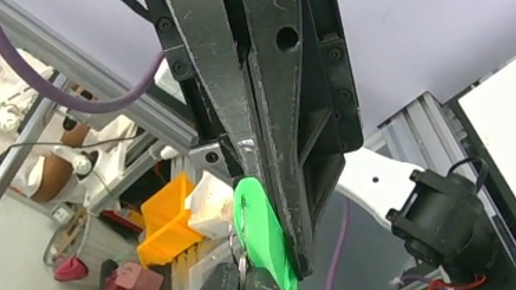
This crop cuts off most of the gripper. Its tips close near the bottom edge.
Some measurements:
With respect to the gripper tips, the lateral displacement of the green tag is 0.4 centimetres to the right.
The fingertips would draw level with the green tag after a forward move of 2.0 centimetres.
